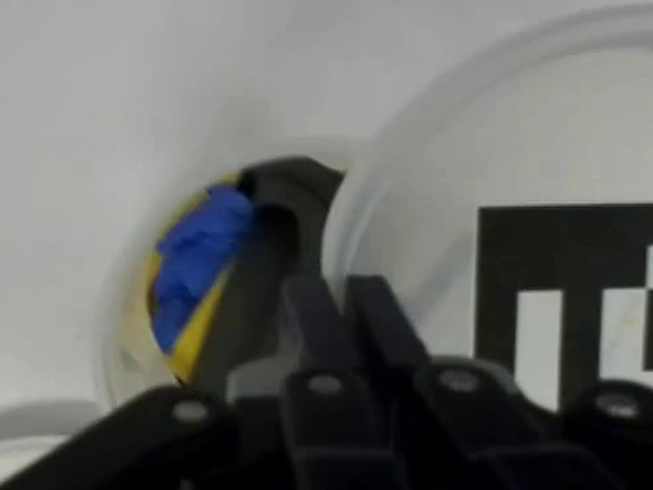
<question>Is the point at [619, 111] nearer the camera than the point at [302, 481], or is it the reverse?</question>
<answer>the point at [302, 481]</answer>
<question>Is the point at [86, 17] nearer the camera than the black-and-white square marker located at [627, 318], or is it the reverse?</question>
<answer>the black-and-white square marker located at [627, 318]</answer>
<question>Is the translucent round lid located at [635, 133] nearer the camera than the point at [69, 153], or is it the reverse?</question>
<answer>the translucent round lid located at [635, 133]</answer>
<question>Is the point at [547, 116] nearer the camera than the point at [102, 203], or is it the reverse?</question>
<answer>the point at [547, 116]</answer>
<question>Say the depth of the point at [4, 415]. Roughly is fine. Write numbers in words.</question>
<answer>three hundred twenty-six millimetres</answer>
